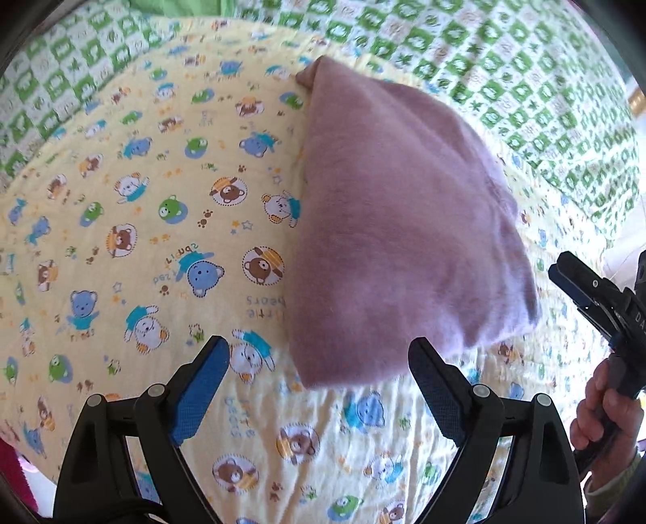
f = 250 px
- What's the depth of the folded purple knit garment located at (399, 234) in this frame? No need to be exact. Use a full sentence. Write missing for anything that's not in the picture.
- In this image, the depth of the folded purple knit garment located at (399, 234) is roughly 140mm.
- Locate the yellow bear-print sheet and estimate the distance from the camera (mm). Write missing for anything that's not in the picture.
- (141, 226), 164mm
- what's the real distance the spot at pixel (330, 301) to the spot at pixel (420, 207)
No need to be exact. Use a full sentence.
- The segment joining the spot at pixel (330, 301) and the spot at pixel (420, 207) has a length of 83mm.
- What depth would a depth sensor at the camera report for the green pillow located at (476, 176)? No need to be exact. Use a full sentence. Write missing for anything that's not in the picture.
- missing
